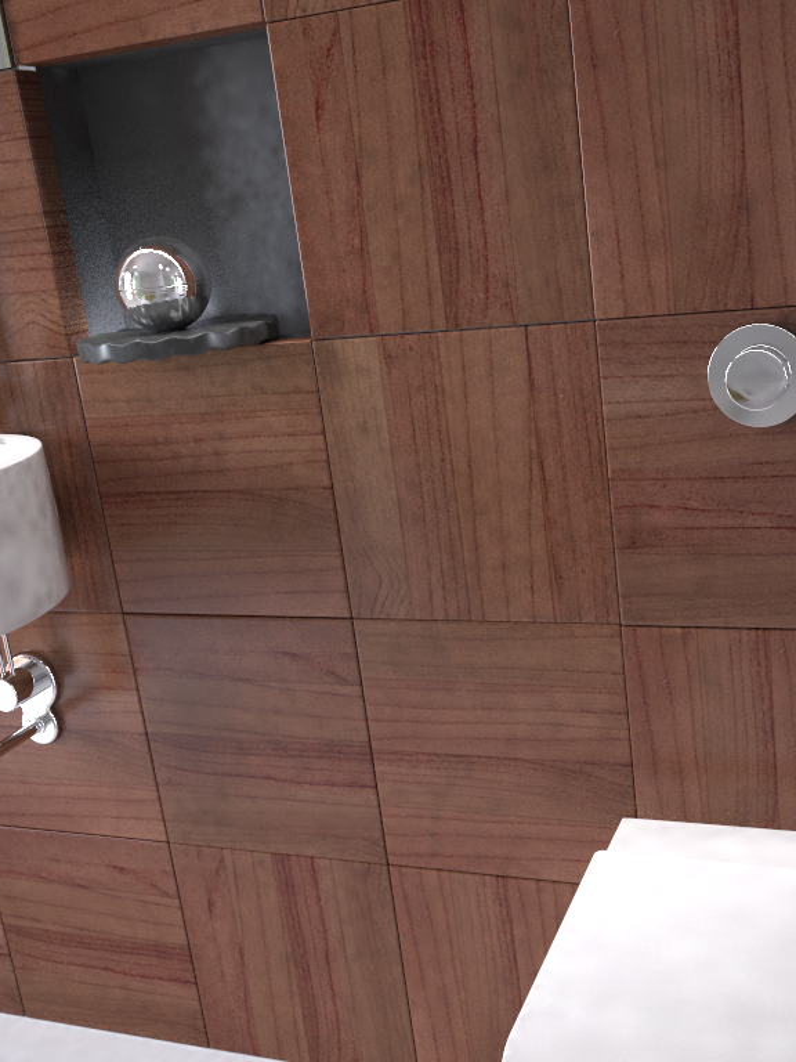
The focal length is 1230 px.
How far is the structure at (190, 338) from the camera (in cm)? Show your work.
Edges: (76, 351), (279, 329)
Physical size ≈ 22.8 cm
Apparent size = sqrt((279 - 76)^2 + (351 - 329)^2) = 204 px
Depth = focal length * physical size / apparent size = 1230 * 22.8 / 204 = 137.5 cm
